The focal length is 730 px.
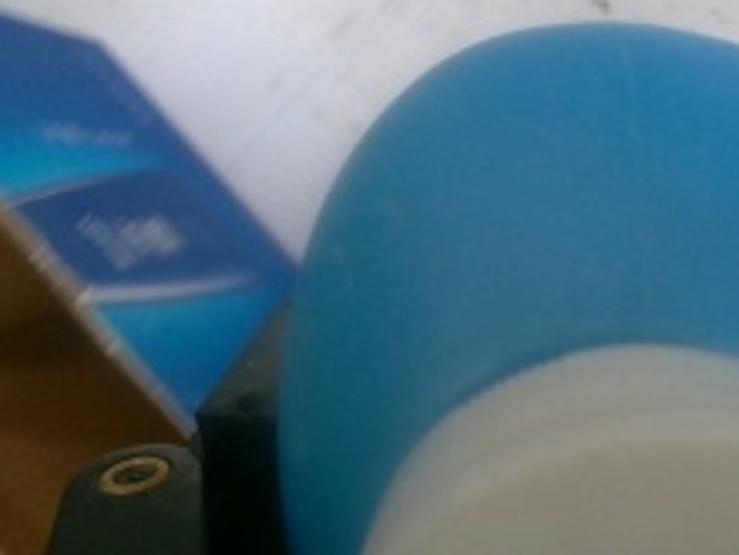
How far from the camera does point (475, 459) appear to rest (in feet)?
0.20

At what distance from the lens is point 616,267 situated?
0.07 metres

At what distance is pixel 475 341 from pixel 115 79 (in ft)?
1.12

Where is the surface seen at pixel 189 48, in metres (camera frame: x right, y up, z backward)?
(-0.087, 0.113, -0.385)

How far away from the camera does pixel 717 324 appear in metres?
0.07

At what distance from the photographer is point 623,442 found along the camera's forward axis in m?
0.06

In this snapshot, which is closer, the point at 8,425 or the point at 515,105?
the point at 515,105

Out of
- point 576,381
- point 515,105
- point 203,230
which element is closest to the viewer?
point 576,381

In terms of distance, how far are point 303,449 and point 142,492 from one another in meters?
0.02

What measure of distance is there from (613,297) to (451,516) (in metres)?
0.03

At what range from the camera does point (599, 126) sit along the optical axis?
8.3cm

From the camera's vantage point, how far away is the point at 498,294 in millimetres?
77

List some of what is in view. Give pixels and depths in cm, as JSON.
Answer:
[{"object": "bottle", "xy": [606, 277], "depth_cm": 7.4}]

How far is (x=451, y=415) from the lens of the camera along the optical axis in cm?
7.4

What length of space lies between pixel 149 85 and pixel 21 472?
0.649 feet

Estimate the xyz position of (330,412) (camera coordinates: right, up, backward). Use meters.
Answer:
(-0.004, -0.016, -0.086)

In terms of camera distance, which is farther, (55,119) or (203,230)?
(203,230)

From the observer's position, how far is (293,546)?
92 mm
